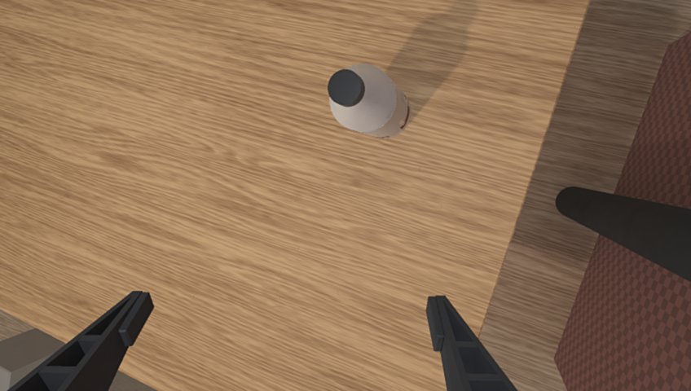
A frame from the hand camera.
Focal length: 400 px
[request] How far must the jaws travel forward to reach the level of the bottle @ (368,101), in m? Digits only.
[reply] 0.264
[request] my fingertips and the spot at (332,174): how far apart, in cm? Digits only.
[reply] 41.5
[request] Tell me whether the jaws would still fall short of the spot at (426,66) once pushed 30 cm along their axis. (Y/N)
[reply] Y
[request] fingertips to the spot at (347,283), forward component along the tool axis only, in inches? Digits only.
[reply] 12.1
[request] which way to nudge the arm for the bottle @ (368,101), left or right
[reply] right
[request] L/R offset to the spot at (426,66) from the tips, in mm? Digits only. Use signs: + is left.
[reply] -109
